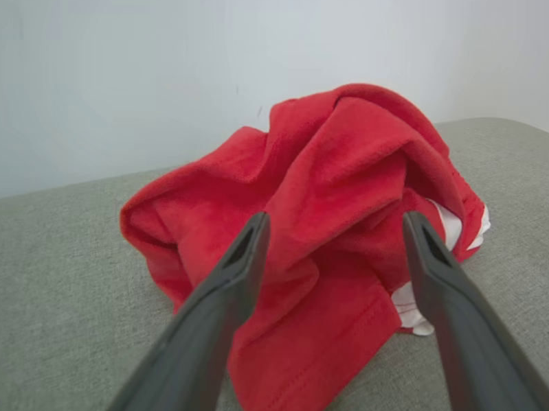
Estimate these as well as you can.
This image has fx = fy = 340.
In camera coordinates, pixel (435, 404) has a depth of 15 centimeters.
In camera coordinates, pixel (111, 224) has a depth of 27 centimeters.
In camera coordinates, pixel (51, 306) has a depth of 20 centimeters.
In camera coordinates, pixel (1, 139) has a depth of 43 centimeters.
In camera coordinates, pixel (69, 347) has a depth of 18 centimeters.
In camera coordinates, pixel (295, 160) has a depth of 13 centimeters.
